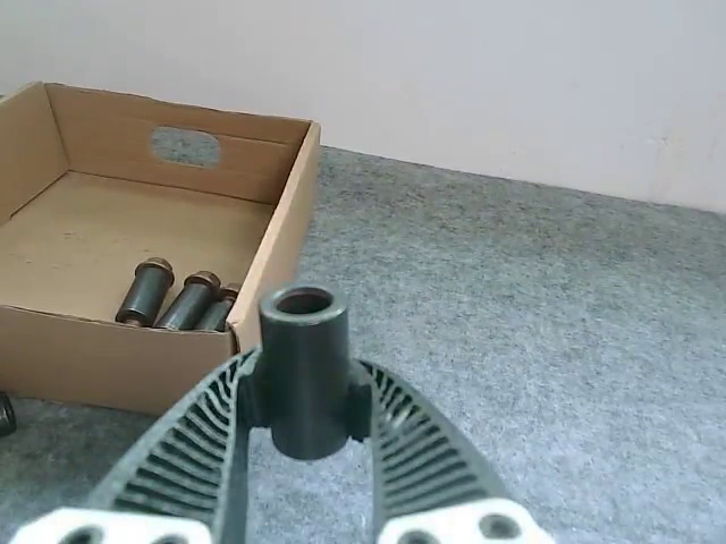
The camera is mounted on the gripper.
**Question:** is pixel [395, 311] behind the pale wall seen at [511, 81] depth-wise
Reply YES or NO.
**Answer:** NO

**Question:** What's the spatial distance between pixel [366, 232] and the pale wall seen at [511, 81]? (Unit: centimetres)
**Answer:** 16.9

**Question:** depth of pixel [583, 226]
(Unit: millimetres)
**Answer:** 392

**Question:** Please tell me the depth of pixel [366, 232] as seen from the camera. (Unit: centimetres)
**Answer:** 36.0

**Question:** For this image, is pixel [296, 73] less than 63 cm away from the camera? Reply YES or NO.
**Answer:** YES

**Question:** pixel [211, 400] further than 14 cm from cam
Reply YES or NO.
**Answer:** NO

